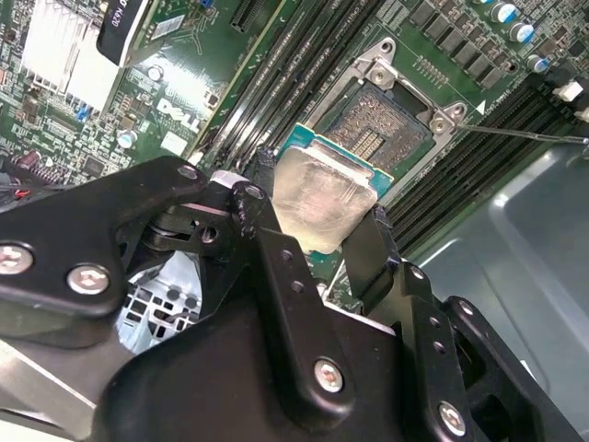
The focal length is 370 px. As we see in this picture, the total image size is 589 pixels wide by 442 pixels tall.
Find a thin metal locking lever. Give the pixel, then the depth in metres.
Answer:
(525, 135), 0.211 metres

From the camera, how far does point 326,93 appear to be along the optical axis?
202 millimetres

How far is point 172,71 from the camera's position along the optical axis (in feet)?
0.649

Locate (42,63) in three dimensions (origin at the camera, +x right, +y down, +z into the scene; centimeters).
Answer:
(-13.1, -8.2, 18.9)

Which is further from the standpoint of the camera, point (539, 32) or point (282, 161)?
point (539, 32)

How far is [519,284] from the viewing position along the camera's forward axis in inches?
7.65

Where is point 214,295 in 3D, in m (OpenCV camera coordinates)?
(-0.021, 0.021, 0.101)

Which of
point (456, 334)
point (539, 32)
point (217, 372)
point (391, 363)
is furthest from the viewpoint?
point (539, 32)

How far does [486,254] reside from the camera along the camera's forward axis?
222 millimetres

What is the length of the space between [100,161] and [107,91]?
5.1 centimetres

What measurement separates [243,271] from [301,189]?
5.8cm

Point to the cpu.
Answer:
[322, 197]

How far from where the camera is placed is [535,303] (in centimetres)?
18.2

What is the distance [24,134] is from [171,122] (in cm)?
9.4

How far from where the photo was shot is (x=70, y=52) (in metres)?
0.185

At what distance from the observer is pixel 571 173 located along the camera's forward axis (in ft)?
0.673

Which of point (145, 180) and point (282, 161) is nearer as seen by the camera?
point (145, 180)

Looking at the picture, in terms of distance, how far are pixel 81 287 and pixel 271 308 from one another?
3.4 centimetres

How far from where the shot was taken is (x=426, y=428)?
0.208 feet
